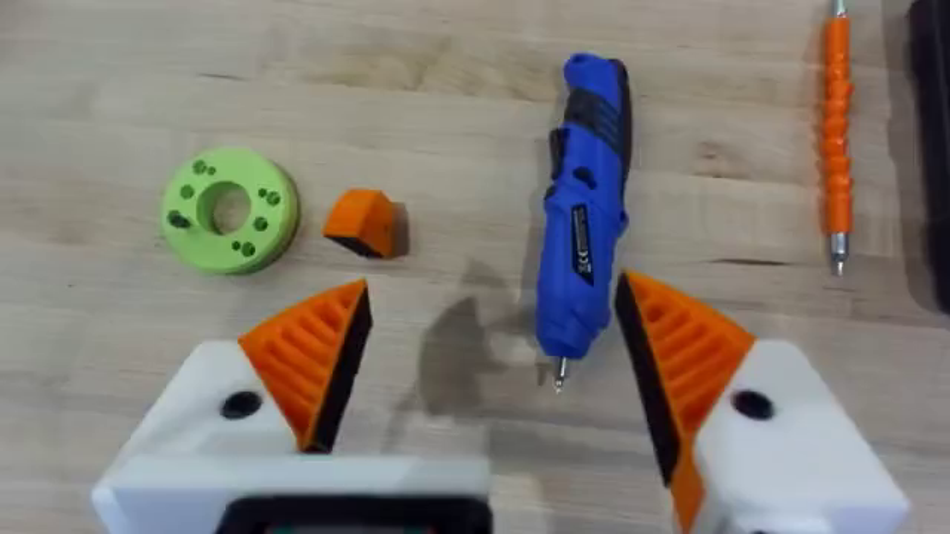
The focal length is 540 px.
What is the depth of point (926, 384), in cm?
36.5
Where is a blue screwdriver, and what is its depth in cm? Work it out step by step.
Location: (591, 140)
Edges: (573, 359), (598, 57)
Size in the image = sqrt((598 - 573)^2 + (359 - 57)^2) = 303 px
True size ≈ 20.2 cm
Depth = focal length * true size / size in the image = 540 * 20.2 / 303 = 36.0 cm
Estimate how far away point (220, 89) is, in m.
0.41
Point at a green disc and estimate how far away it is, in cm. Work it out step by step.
Location: (232, 252)
Edges: (162, 209), (297, 209)
Size in the image = 297 - 162 = 135 px
True size ≈ 9.1 cm
Depth = focal length * true size / size in the image = 540 * 9.1 / 135 = 36.4 cm
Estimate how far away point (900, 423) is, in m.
0.36
